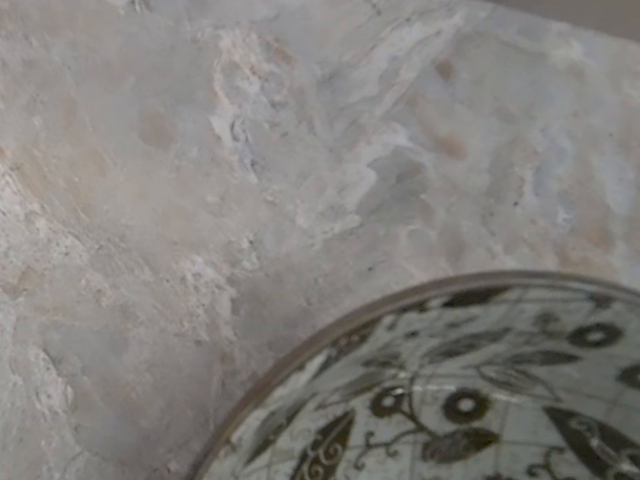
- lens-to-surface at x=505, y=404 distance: 0.143 m
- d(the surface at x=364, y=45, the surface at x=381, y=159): 0.026 m
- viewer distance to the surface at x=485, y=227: 0.170 m
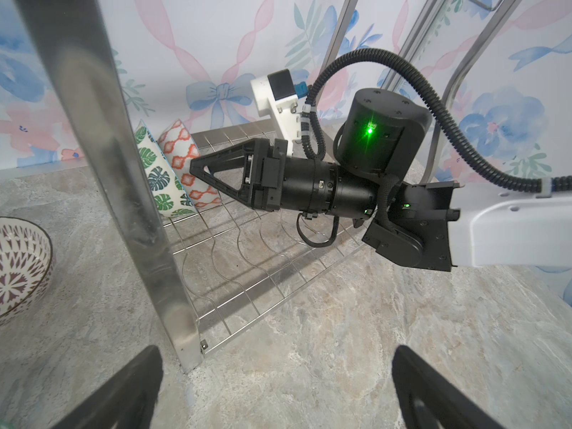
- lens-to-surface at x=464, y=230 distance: 0.205 m
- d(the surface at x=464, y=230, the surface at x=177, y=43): 0.446 m
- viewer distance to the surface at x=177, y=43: 0.374 m
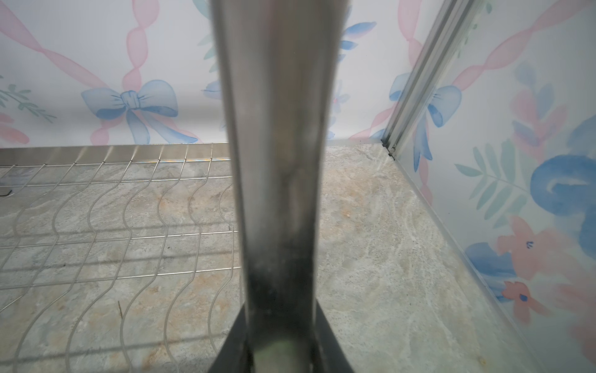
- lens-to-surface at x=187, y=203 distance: 0.316 m
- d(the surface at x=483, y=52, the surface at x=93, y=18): 0.536 m
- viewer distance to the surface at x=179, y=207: 0.312 m
